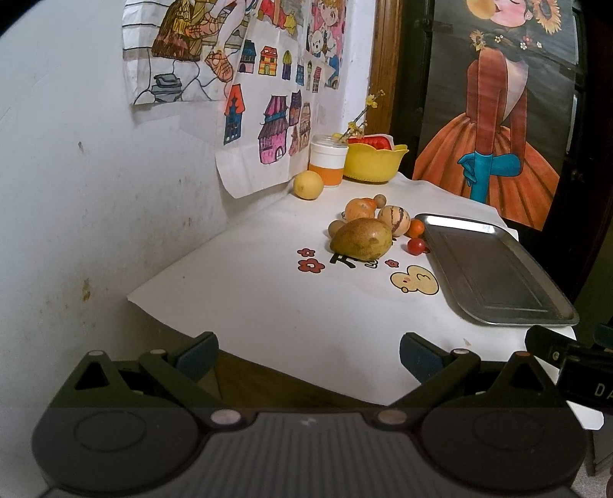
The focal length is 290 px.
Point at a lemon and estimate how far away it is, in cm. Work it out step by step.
Location: (307, 182)
Endpoints: (293, 185), (323, 185)
Size in the image = 323 - 293 = 30 px
True size: about 5.7 cm
Distance from the camera = focal length * true size / size in the image = 290 * 5.7 / 30 = 55.1 cm
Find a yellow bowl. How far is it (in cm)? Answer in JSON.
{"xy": [367, 163], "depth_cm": 63.6}
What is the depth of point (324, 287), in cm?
29.7
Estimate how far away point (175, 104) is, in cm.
23.5
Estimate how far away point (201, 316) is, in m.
0.238
